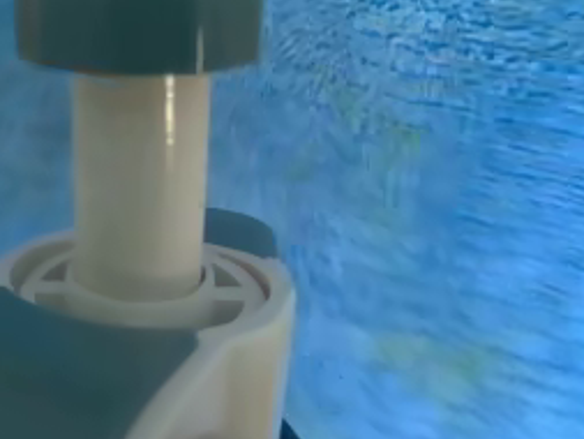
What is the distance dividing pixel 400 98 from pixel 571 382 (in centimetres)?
9.9

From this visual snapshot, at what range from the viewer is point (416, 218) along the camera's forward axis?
0.223 m

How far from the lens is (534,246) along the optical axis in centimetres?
22.8

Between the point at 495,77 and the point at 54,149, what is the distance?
0.397ft

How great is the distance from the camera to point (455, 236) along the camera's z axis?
22.6 cm

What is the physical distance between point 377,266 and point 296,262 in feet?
0.074

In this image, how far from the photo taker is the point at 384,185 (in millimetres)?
219

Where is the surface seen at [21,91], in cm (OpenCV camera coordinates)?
(-7.7, -3.7, 20.3)

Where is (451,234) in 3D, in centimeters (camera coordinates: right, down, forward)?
(4.2, 0.4, 22.6)

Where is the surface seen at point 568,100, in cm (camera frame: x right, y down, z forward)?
(6.9, -3.1, 21.5)

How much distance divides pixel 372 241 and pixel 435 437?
0.222 feet

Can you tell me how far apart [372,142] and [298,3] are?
0.043 metres

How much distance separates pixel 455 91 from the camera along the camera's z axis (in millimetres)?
212

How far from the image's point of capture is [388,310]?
0.232 metres

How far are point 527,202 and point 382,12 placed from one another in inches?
2.59

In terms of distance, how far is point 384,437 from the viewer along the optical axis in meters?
0.248

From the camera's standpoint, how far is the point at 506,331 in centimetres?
23.7

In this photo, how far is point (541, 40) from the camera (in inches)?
8.24
